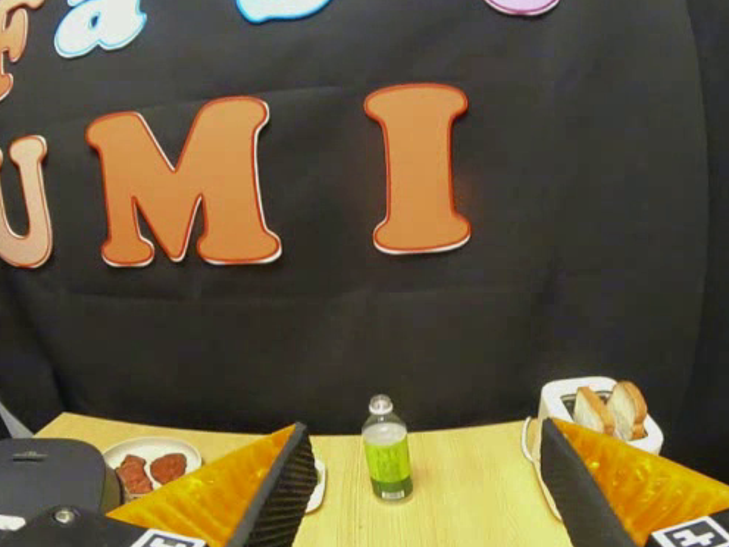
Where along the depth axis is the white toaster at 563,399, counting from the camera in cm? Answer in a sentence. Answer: That's 56.9 cm.
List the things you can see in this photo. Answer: Bottle, toaster with bread, plate of brown food, wooden table, wall letters, black curtain, gripper fingers, black object
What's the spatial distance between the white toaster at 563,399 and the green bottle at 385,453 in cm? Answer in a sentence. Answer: They're about 24.7 cm apart.
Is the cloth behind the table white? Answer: No, it is black.
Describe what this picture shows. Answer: Two orange and black gripper fingers reach toward a light wooden table with a green-labelled bottle, a plate of brown food and a white toaster holding bread, in front of a black cloth decorated with large colourful letters.
